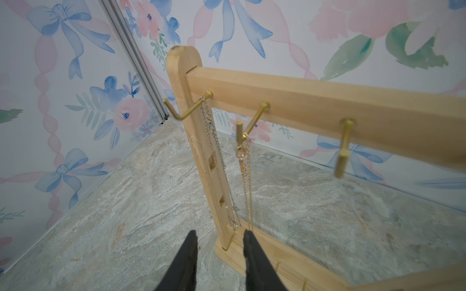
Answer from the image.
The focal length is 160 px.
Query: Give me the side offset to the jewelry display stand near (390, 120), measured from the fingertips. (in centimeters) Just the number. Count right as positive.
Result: 6.7
